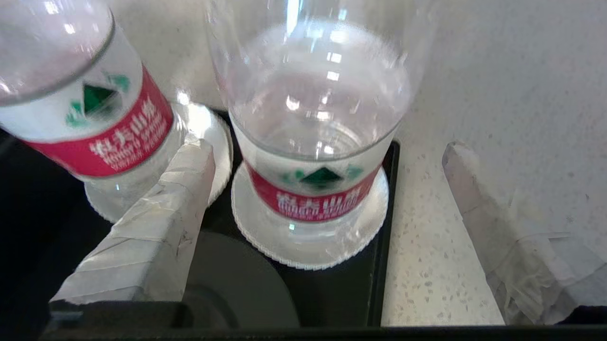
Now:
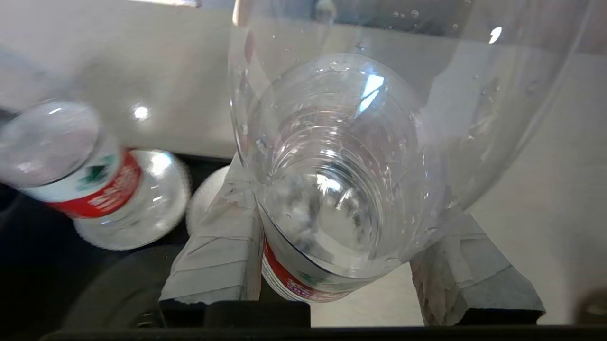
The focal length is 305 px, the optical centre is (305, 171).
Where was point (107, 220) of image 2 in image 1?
[119, 184]
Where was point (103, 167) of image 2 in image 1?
[110, 93]
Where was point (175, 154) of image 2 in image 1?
[219, 113]
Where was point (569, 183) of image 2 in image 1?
out of view
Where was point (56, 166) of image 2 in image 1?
[27, 73]
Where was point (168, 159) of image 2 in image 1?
[210, 116]
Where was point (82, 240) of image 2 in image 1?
[91, 213]
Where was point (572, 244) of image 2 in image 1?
out of view
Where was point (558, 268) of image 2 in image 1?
out of view
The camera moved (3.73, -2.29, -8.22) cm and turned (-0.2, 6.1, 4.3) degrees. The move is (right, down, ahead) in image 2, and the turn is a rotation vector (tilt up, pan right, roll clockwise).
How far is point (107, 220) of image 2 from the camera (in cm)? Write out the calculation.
Same point in image 1: (119, 184)
Lens distortion: small
With the camera's turn undone = (119, 184) rotated by (0.2, -6.1, -4.3) degrees = (73, 200)
Parallax in x = 73 - 107 = -34 px
Pixels from centre = 73 - 305 = -232 px
Depth = (focal length * move right - pixels from centre * move ahead) / parallax = (305 * 3.73 - (-232) * (-8.22)) / (-34) = (1137.65 - 1907.04) / (-34) = -769.39 / (-34) = 22.6 cm
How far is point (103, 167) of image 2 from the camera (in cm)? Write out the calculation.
Same point in image 1: (110, 93)
Lens distortion: small
With the camera's turn undone = (110, 93) rotated by (0.2, -6.1, -4.3) degrees = (55, 103)
Parallax in y = 103 - 167 = -64 px
Pixels from centre = 103 - 171 = -68 px
Depth = (focal length * move down - pixels from centre * move ahead) / parallax = (305 * (-2.29) - (-68) * (-8.22)) / (-64) = (-698.45 - 558.96) / (-64) = -1257.41 / (-64) = 19.6 cm
